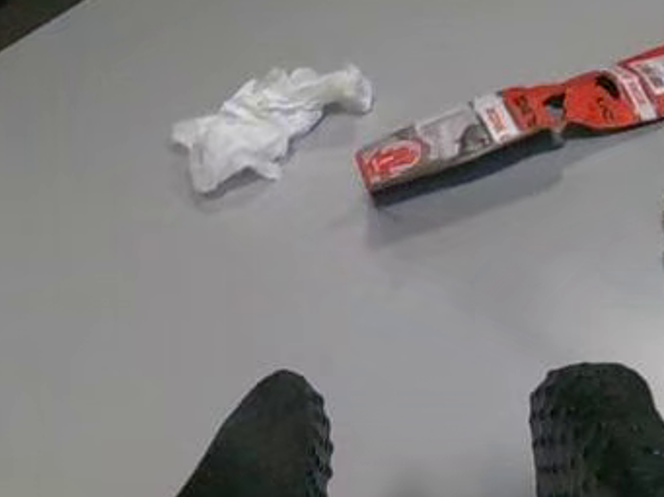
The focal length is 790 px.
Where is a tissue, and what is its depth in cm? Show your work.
Pixel: (263, 121)
Endpoints: (190, 172), (361, 72)
Span in the image = √((361 − 190)² + (172 − 72)²) = 198 px
Physical span ≈ 9.5 cm
Distance = focal length × physical span / span in the image = 790 × 9.5 / 198 = 37.9 cm
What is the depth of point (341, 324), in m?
0.293
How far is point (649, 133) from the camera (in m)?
0.317
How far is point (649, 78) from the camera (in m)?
0.324
